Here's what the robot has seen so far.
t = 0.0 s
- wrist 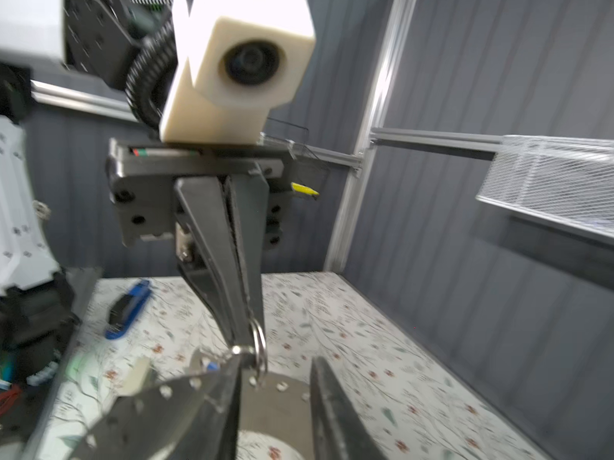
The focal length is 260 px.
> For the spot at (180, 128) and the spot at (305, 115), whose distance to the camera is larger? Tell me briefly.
The spot at (305, 115) lies farther out.
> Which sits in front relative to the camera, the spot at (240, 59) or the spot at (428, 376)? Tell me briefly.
Going with the spot at (240, 59).
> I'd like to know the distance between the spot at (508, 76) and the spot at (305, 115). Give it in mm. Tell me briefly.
That's roughly 448 mm.
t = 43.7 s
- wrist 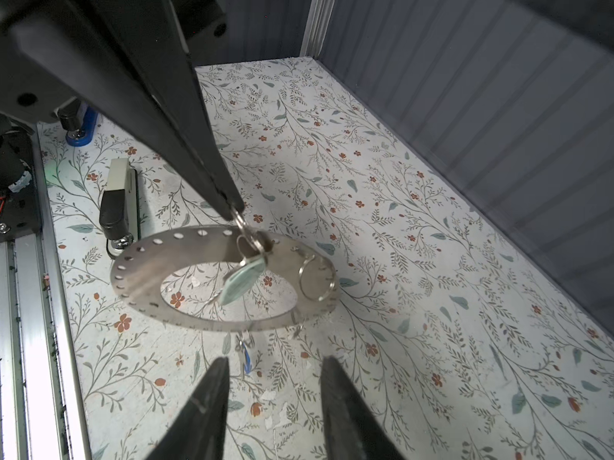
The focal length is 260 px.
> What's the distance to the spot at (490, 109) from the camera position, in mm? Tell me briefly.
Around 549 mm.
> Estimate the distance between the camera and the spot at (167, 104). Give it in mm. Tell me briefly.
Roughly 79 mm.
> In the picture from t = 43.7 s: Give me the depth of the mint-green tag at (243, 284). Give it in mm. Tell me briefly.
I'd say 120 mm.
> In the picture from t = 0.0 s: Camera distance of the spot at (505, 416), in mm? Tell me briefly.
Estimated at 557 mm.
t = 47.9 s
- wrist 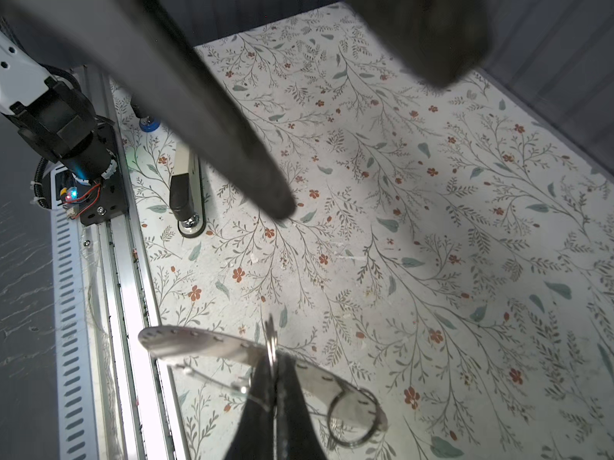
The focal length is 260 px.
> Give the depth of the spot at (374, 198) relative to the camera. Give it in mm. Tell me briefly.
Around 426 mm.
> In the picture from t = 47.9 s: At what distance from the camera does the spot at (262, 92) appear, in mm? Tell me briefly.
Approximately 513 mm.
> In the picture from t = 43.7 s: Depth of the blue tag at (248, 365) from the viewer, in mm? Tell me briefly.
The camera is 306 mm from the blue tag at (248, 365).
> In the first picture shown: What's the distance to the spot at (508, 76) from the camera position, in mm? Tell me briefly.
It's roughly 564 mm from the lens.
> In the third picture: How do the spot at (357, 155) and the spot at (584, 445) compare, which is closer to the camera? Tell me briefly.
Looks like the spot at (584, 445).
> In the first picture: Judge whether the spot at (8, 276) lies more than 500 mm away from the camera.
no
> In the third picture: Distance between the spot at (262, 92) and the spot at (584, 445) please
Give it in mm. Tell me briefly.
~639 mm
